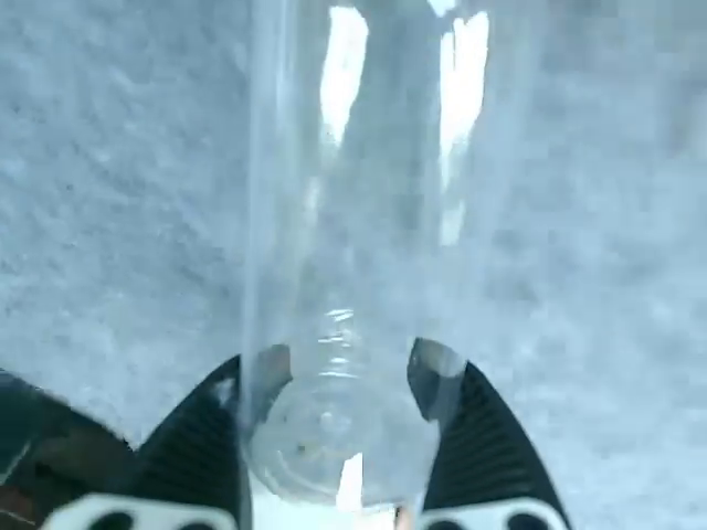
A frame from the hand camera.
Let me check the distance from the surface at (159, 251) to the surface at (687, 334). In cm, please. 15.0
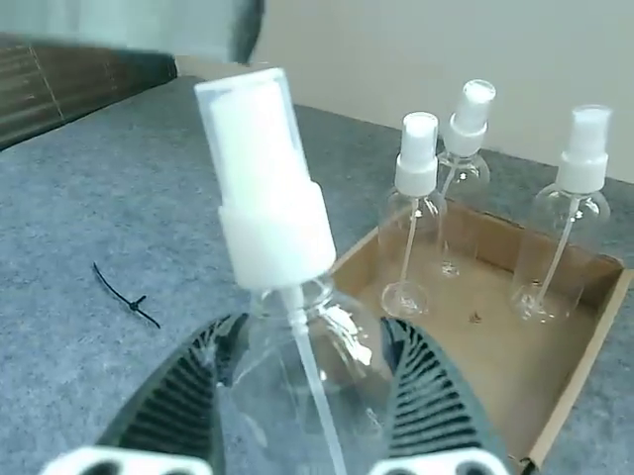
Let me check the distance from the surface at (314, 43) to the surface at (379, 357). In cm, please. 50.7
